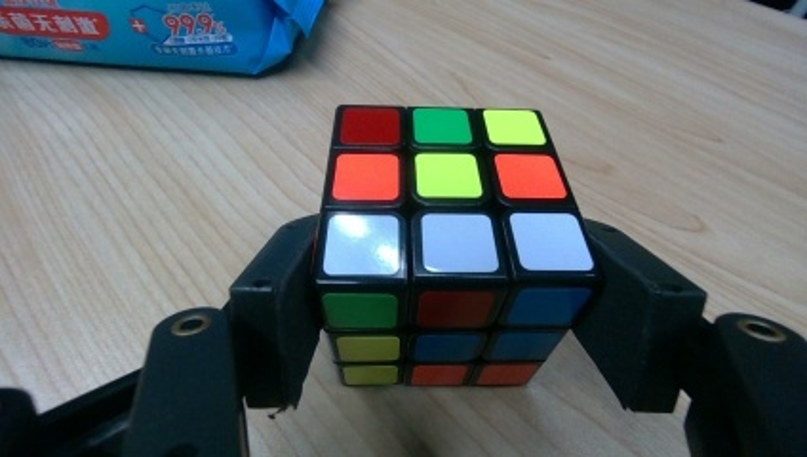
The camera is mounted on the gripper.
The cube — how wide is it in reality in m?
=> Approximately 0.049 metres.
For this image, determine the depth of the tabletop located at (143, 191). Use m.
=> Roughly 0.162 metres from the viewpoint.
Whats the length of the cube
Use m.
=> Looks like 0.074 metres.
